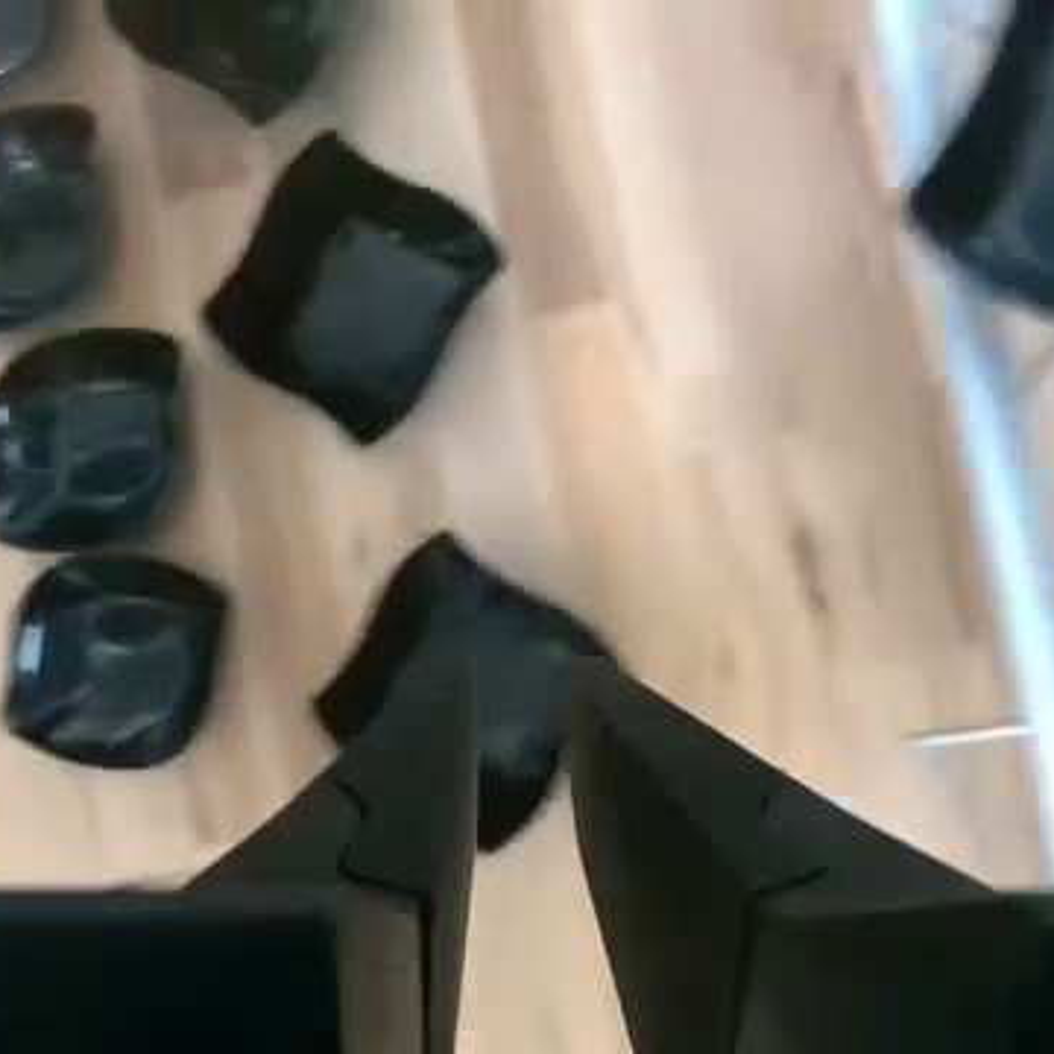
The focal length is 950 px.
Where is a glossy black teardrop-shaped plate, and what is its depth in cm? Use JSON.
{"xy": [121, 616], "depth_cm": 37.3}
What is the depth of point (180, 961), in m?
0.035
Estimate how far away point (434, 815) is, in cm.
6.9
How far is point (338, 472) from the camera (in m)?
0.382
